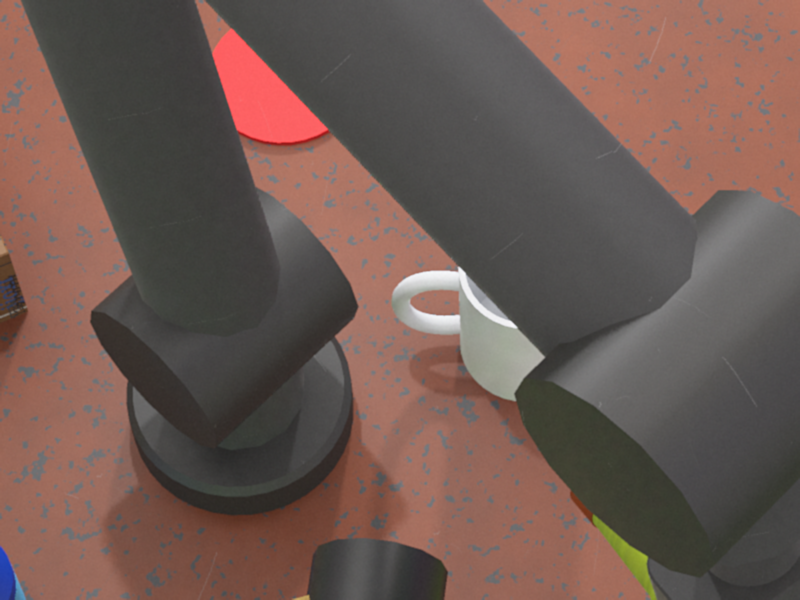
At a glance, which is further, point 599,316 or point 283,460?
point 283,460

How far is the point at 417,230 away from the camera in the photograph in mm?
1623

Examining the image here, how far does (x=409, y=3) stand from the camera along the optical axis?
992mm

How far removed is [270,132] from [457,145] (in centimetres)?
67.2

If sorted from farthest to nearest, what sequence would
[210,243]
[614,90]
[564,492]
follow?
[614,90], [564,492], [210,243]

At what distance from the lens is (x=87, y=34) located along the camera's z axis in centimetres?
120.6

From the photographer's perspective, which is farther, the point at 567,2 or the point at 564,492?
the point at 567,2

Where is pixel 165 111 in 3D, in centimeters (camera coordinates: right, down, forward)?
(-10.3, -8.3, 126.1)

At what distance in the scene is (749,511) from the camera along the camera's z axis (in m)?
0.973

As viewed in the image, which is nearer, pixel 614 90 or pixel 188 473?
pixel 188 473

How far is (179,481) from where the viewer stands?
152.6 centimetres

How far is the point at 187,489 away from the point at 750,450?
2.019 ft

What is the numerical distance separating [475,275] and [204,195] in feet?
1.113

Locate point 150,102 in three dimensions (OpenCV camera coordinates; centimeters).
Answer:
(-10.9, -8.6, 125.1)

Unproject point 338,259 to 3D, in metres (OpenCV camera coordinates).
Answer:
(-0.035, -0.023, 1.617)

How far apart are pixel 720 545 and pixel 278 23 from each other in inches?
9.33

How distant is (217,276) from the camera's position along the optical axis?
1.372m

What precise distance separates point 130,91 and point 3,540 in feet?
1.281

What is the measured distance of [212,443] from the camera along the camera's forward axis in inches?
56.96

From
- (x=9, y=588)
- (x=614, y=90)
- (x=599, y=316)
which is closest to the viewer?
(x=599, y=316)

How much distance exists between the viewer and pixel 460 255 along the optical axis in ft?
3.289

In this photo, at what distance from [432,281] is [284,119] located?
0.185 meters

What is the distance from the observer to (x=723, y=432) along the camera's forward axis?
0.955m
